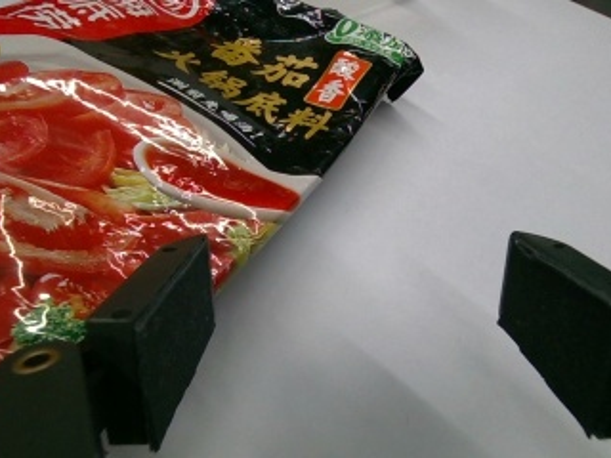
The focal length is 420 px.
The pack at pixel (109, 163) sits 12 cm from the camera.
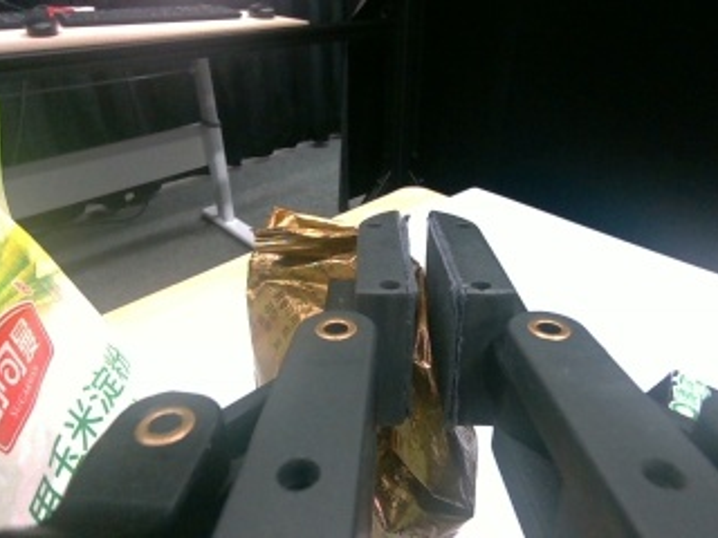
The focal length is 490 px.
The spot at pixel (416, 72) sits 128 cm from the camera.
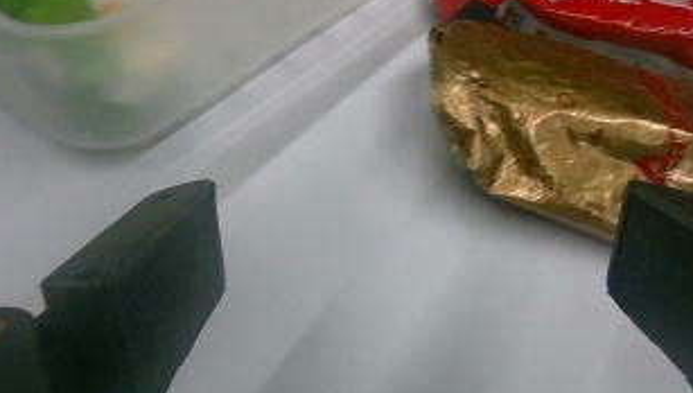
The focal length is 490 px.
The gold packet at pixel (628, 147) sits 15 cm from the camera.
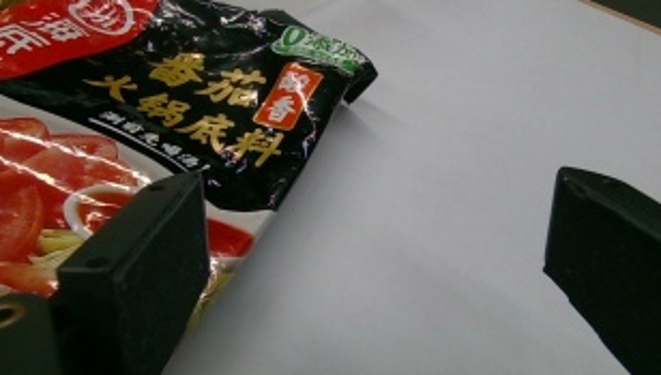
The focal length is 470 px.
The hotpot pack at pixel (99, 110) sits 16 cm from the camera.
